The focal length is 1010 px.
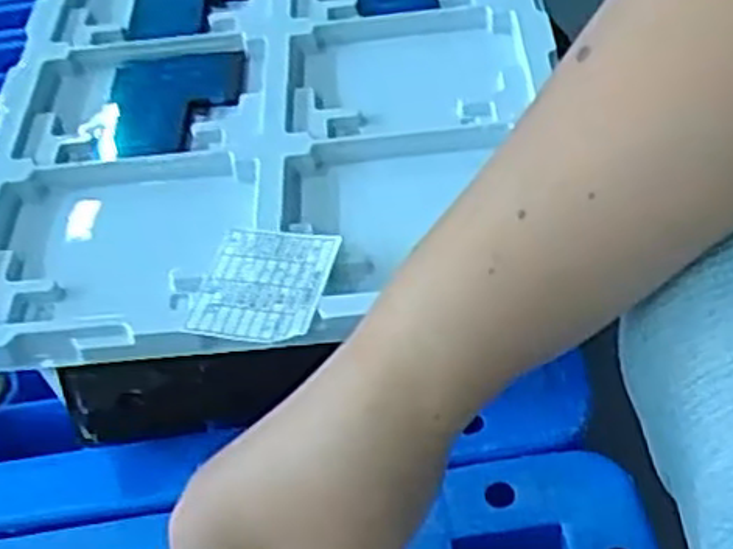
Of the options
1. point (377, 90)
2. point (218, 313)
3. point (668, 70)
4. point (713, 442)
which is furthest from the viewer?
point (377, 90)

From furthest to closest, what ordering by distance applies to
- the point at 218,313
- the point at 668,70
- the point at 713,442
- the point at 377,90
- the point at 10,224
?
the point at 377,90, the point at 10,224, the point at 218,313, the point at 713,442, the point at 668,70

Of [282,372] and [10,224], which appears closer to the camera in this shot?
[282,372]

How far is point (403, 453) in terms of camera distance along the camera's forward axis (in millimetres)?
273

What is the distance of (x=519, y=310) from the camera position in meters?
0.268

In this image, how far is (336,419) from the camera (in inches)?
10.92

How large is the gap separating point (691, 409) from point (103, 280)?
25.9cm

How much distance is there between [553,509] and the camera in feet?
1.239

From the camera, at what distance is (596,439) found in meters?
0.396

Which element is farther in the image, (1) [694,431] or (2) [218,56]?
(2) [218,56]

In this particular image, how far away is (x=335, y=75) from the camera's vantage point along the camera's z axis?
51.8cm

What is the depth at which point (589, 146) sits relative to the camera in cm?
25.6

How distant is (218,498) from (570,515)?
150 mm

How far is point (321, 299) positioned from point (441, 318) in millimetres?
131

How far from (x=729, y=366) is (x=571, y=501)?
0.130m

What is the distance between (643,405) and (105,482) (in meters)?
0.221

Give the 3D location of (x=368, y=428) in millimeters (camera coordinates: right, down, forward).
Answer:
(0, 42, 272)

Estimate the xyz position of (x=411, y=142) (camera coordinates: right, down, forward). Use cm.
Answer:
(2.1, -6.1, 46.8)

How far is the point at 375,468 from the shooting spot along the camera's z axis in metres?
0.272

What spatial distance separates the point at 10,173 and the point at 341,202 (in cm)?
15.3

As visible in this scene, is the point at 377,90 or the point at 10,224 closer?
the point at 10,224

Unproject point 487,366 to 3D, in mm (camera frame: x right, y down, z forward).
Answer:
(33, 25, 273)

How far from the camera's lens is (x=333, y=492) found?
272 mm
